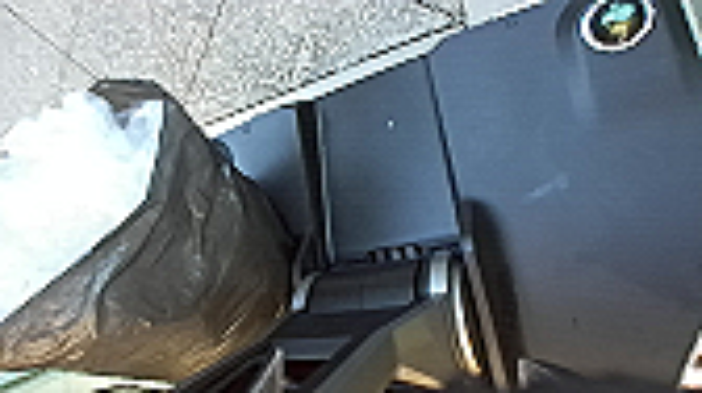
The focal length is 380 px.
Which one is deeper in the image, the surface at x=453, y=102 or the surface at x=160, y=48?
That would be the surface at x=160, y=48.
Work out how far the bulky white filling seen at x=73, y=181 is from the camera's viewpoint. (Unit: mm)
It's roughly 317 mm from the lens.
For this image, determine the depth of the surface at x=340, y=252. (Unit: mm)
That's 503 mm.
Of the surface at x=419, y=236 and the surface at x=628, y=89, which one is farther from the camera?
The surface at x=419, y=236 is further.
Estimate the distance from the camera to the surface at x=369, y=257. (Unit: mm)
487 mm from the camera.
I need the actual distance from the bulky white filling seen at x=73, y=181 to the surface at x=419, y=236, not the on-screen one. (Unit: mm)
Best guess: 348 mm.
